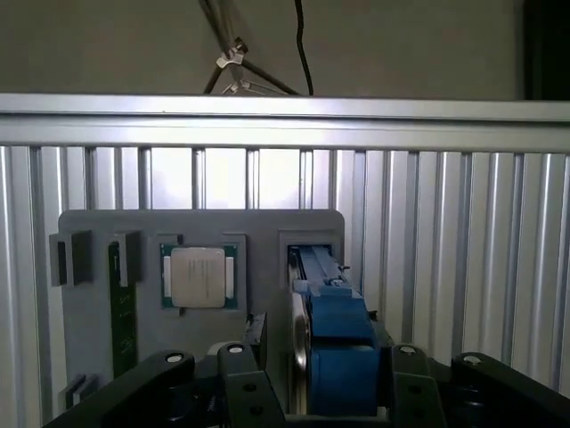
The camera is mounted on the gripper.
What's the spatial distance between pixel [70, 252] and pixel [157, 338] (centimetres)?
8.5 centimetres.
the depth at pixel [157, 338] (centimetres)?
25.6 centimetres.
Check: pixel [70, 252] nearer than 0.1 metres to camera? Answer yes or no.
No.
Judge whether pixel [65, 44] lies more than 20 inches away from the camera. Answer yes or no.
Yes.
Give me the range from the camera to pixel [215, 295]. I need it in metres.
0.242 metres.
